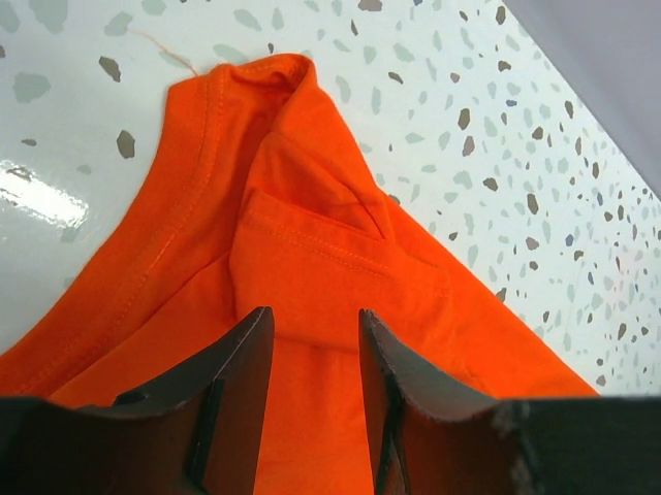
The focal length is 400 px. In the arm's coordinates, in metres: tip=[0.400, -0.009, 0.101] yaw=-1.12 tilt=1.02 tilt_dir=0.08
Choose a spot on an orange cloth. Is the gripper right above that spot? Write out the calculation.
Orange cloth: at (260, 208)
Where the gripper would land: (250, 306)
Gap right in the image ≈ 0.002 m
Gap up in the image ≈ 0.050 m
Image right, in the arm's axes = (cos(yaw), sin(yaw)) = (cos(-1.12), sin(-1.12)) = (0.436, -0.900)
Image up, in the arm's axes = (-sin(yaw), cos(yaw)) = (0.900, 0.436)
Move = gap right * image right + gap up * image up = 0.002 * (0.436, -0.900) + 0.050 * (0.900, 0.436) = (0.046, 0.020) m
Goal = tip + move = (0.400, -0.009) + (0.046, 0.020) = (0.446, 0.011) m
Length of the move = sqrt(0.046^2 + 0.020^2) = 0.050 m
Lined up (within 0.02 m)? 0.050 >= 0.02, so no
